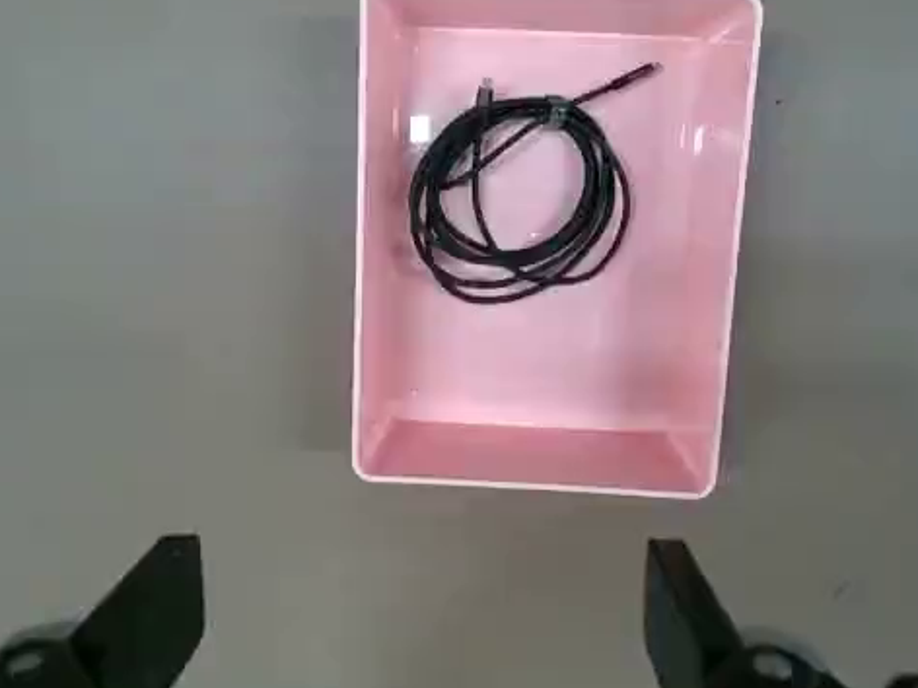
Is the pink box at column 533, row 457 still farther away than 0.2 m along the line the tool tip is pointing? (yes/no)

Yes.

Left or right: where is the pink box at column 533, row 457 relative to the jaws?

right

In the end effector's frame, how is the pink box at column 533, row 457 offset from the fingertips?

0.049 m to the right, 0.108 m down and 0.381 m forward.

